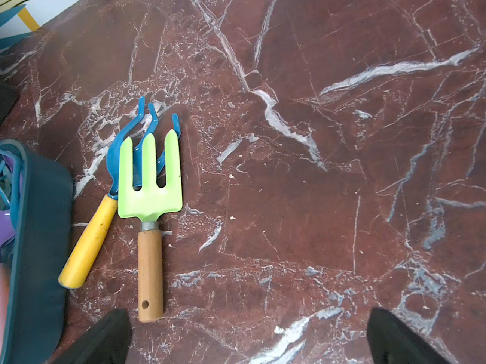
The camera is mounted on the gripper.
Where, right or left, would the yellow handle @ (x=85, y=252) be in a left-right mirrored copy of the picture?
right
If the gripper needs to retreat from the yellow handle, does it go right or left from the camera's viewpoint?
right
